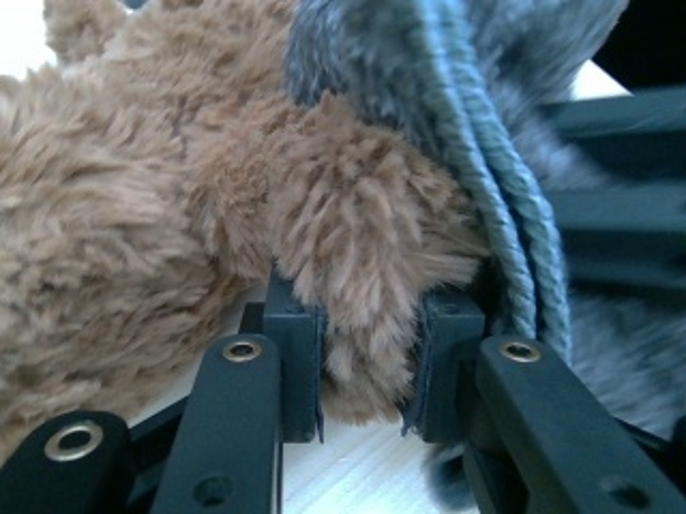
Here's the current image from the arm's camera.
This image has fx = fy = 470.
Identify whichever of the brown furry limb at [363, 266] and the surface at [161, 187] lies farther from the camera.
surface at [161, 187]
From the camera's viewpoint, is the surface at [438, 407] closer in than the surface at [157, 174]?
Yes
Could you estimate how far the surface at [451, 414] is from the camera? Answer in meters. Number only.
0.088
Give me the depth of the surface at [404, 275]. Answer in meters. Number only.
0.091
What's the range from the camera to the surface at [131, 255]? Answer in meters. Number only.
0.111
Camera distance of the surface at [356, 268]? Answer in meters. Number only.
0.091
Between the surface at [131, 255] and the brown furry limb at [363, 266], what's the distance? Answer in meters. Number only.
0.059
